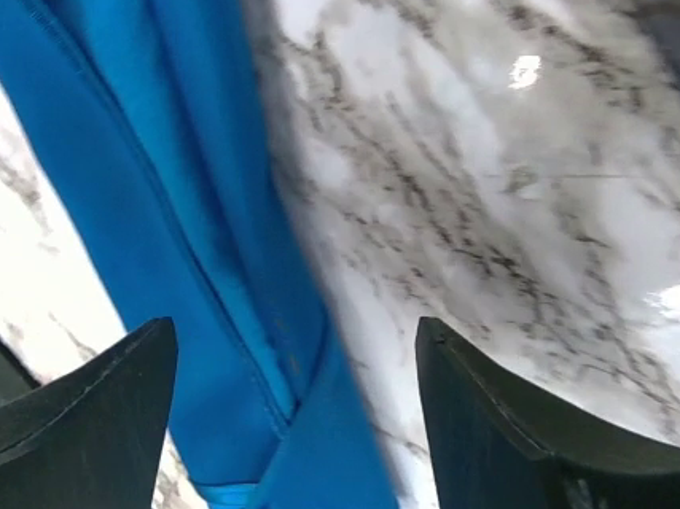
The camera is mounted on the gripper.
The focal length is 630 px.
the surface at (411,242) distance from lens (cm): 16
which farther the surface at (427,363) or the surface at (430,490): surface at (430,490)
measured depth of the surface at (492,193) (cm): 14
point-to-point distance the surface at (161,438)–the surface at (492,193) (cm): 9
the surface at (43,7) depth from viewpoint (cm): 14
